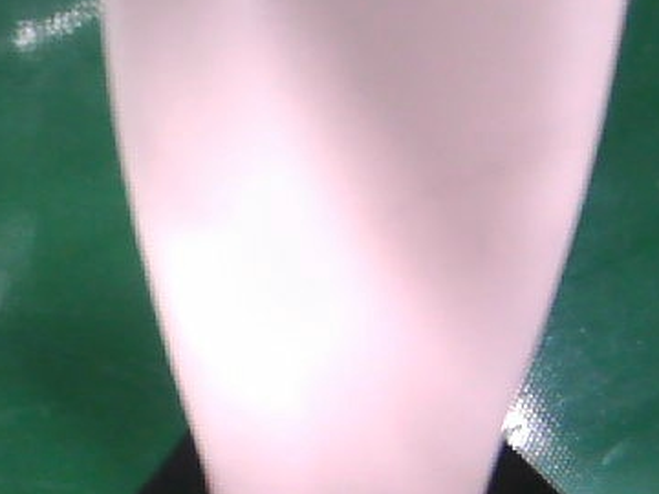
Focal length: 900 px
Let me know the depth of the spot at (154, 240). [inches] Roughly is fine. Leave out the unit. 4
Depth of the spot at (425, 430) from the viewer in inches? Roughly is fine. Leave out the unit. 3
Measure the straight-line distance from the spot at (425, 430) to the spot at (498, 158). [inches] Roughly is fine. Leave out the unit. 1
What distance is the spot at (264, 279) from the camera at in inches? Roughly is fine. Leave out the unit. 3
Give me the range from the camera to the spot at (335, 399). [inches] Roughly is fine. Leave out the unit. 3
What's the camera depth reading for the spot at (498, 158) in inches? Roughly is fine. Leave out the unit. 3
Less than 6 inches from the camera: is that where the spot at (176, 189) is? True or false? true
